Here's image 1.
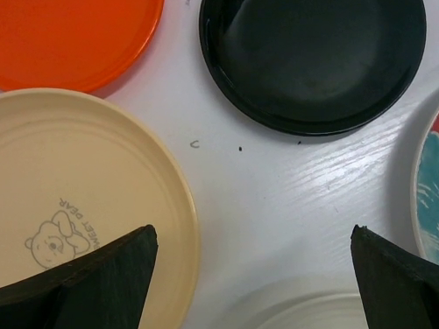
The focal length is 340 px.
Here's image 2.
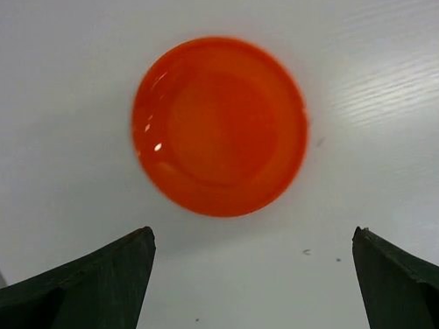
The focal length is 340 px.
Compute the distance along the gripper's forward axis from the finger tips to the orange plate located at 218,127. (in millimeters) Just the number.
155
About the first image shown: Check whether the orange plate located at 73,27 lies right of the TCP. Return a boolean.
False
